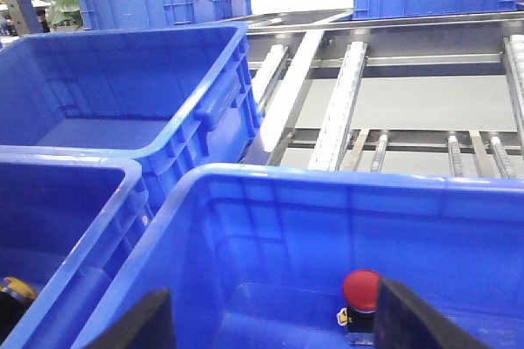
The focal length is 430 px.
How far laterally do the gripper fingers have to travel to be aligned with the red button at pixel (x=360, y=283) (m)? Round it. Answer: From here, 0.08 m right.
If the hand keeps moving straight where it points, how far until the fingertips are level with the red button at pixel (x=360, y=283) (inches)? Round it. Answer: Around 8 in to go.
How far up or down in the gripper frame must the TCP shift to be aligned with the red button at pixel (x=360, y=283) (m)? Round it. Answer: Go 0.12 m down.
